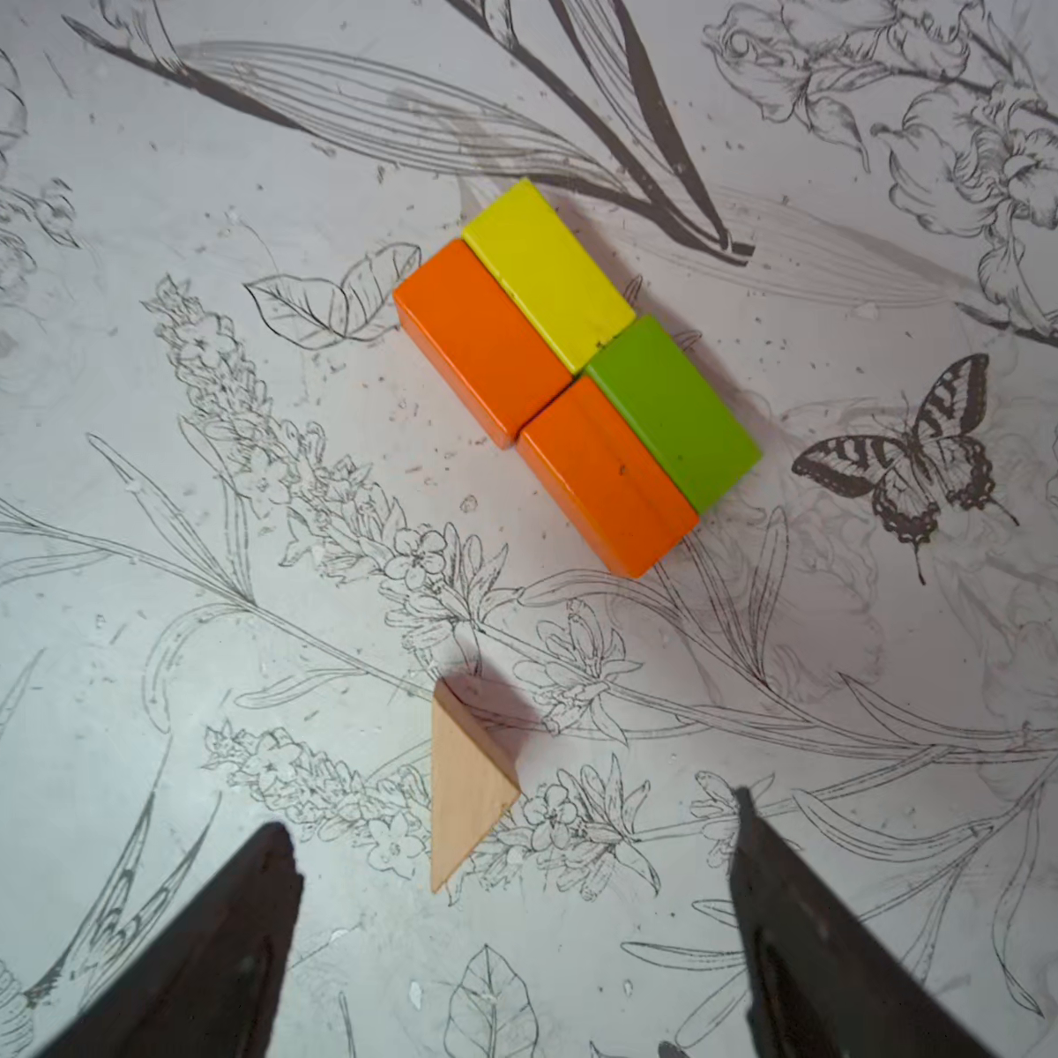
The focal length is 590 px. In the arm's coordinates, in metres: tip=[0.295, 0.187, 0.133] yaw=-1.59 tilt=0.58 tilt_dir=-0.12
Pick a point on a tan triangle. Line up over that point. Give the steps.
Tan triangle: pixel (476, 787)
Going straight down, the gripper lands at: (495, 707)
Offset right in the picture: about -0.007 m
Offset up in the picture: about -0.018 m
Picture right, in the arm's axes = (cos(yaw), sin(yaw)) = (cos(-1.59), sin(-1.59)) = (-0.019, -1.000)
Picture up, in the arm's axes = (-sin(yaw), cos(yaw)) = (1.000, -0.019)
Move = offset right * picture right + offset up * picture up = -0.007 * (-0.019, -1.000) + (-0.018) * (1.000, -0.019) = (-0.018, 0.007) m
Target = tip + move = (0.295, 0.187) + (-0.018, 0.007) = (0.277, 0.194) m
Length of the move = sqrt((-0.018)^2 + 0.007^2) = 0.019 m
Lined up before the move (within 0.02 m)? 0.019 < 0.02, so yes
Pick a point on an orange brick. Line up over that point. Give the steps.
Orange brick: pixel (629, 512)
Going straight down, the gripper lands at: (495, 707)
Offset right in the picture: about 0.043 m
Offset up in the picture: about 0.064 m
Picture right, in the arm's axes = (cos(yaw), sin(yaw)) = (cos(-1.59), sin(-1.59)) = (-0.019, -1.000)
Picture up, in the arm's axes = (-sin(yaw), cos(yaw)) = (1.000, -0.019)
Move = offset right * picture right + offset up * picture up = 0.043 * (-0.019, -1.000) + 0.064 * (1.000, -0.019) = (0.063, -0.044) m
Target = tip + move = (0.295, 0.187) + (0.063, -0.044) = (0.358, 0.143) m
Length of the move = sqrt(0.063^2 + (-0.044)^2) = 0.077 m
Lined up before the move (within 0.02 m)? 0.077 >= 0.02, so no
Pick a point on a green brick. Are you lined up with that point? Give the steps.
Green brick: pixel (652, 383)
Going straight down, the gripper lands at: (495, 707)
Offset right in the picture: about 0.052 m
Offset up in the picture: about 0.105 m
Picture right, in the arm's axes = (cos(yaw), sin(yaw)) = (cos(-1.59), sin(-1.59)) = (-0.019, -1.000)
Picture up, in the arm's axes = (-sin(yaw), cos(yaw)) = (1.000, -0.019)
Move = offset right * picture right + offset up * picture up = 0.052 * (-0.019, -1.000) + 0.105 * (1.000, -0.019) = (0.104, -0.054) m
Target = tip + move = (0.295, 0.187) + (0.104, -0.054) = (0.399, 0.133) m
Length of the move = sqrt(0.104^2 + (-0.054)^2) = 0.117 m
Lined up (within 0.02 m)? 0.117 >= 0.02, so no
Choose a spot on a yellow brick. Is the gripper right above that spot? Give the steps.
Yellow brick: pixel (517, 236)
Going straight down, the gripper lands at: (495, 707)
Offset right in the picture: about 0.006 m
Offset up in the picture: about 0.150 m
Picture right, in the arm's axes = (cos(yaw), sin(yaw)) = (cos(-1.59), sin(-1.59)) = (-0.019, -1.000)
Picture up, in the arm's axes = (-sin(yaw), cos(yaw)) = (1.000, -0.019)
Move = offset right * picture right + offset up * picture up = 0.006 * (-0.019, -1.000) + 0.150 * (1.000, -0.019) = (0.150, -0.009) m
Target = tip + move = (0.295, 0.187) + (0.150, -0.009) = (0.445, 0.178) m
Length of the move = sqrt(0.150^2 + (-0.009)^2) = 0.150 m
Lined up (within 0.02 m)? 0.150 >= 0.02, so no
